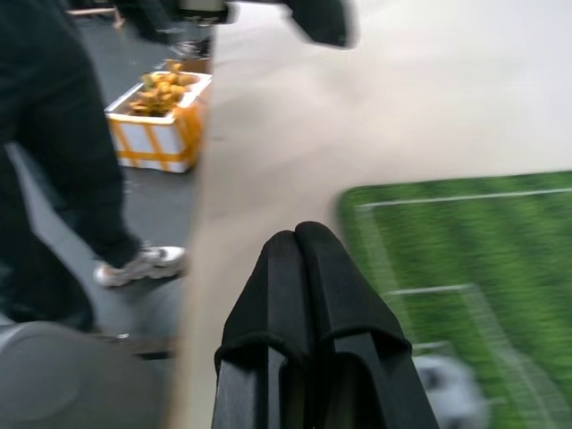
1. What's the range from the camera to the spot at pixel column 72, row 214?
about 32.5 inches
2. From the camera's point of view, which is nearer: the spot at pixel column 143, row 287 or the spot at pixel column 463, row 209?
the spot at pixel column 463, row 209
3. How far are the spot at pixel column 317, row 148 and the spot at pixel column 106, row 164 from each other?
about 28.3 inches
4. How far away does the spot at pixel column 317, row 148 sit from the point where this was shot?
about 7.8 inches
